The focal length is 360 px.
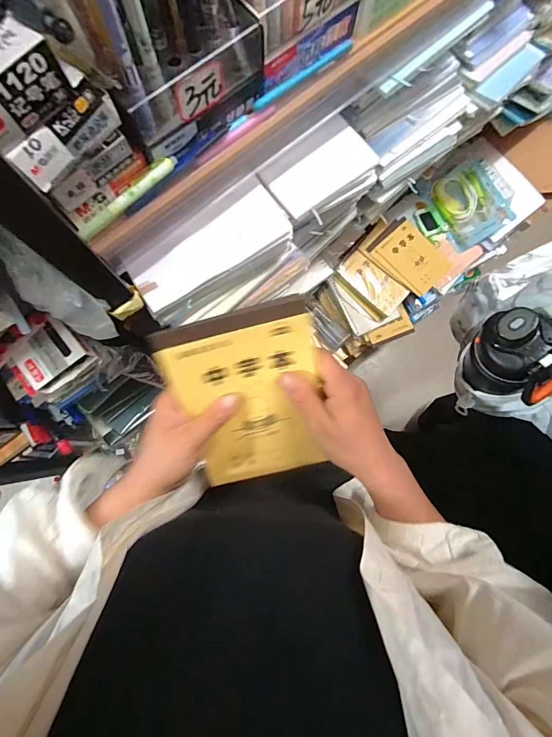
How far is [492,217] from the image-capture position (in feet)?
2.984

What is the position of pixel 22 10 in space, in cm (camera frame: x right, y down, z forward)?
(-14.2, -20.0, 20.4)

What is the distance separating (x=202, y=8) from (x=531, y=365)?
0.415m

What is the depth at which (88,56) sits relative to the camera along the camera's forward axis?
0.258 meters

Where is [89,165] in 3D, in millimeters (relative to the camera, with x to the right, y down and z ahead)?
(-151, -164, 296)

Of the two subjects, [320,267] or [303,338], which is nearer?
[303,338]

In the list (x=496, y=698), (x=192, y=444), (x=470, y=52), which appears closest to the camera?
(x=496, y=698)

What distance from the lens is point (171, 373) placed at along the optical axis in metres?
0.311

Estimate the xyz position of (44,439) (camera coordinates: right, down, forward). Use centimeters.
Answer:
(-37.1, 11.3, 58.3)

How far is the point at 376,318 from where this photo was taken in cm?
92.9

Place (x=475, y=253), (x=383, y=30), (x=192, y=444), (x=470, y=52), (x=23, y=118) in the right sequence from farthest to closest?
(x=475, y=253), (x=470, y=52), (x=383, y=30), (x=192, y=444), (x=23, y=118)

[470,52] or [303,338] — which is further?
[470,52]

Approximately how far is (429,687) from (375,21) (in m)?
0.560

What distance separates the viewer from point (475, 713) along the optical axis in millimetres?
155

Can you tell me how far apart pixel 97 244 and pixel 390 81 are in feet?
1.286

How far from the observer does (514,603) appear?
23.0 cm

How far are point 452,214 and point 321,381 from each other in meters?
0.850

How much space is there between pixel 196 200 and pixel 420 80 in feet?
1.290

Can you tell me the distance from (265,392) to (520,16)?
0.722 m

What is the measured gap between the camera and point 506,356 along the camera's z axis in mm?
364

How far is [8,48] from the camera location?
20.4 centimetres

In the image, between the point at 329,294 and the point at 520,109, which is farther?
the point at 329,294

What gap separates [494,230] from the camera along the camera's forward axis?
914 mm
